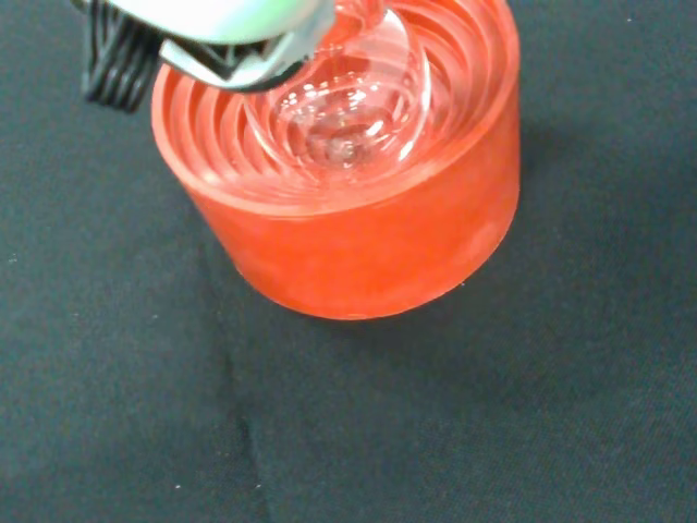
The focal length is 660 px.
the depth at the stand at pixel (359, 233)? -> I'd estimate 150 mm.
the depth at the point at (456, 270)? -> The depth is 177 mm.
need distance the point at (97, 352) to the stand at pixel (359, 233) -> ~93 mm
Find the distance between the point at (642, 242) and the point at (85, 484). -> Best guess: 159 mm.
